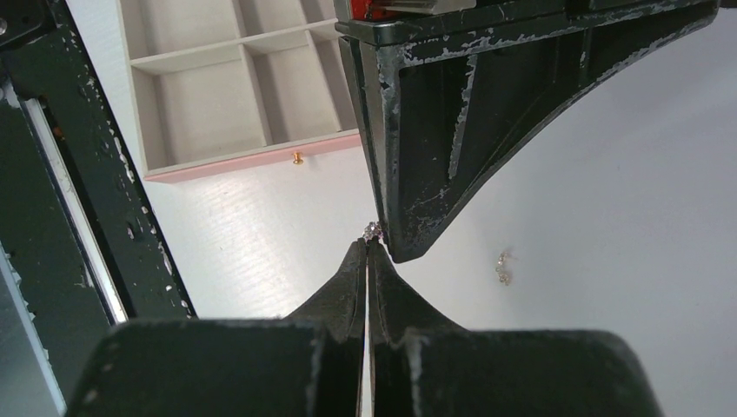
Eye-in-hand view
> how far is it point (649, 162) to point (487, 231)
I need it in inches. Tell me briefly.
approx 5.2 in
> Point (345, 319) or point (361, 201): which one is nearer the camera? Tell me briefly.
Point (345, 319).
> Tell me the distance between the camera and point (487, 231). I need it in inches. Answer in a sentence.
It's about 11.1 in away.
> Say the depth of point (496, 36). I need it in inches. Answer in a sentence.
That's 3.6 in.
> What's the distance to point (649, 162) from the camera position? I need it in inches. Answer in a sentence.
Its depth is about 10.9 in.
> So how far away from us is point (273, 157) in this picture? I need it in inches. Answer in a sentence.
The depth is 10.8 in.
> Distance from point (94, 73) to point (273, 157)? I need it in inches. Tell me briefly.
About 6.7 in apart.
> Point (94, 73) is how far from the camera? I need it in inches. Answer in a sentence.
It's 11.8 in away.
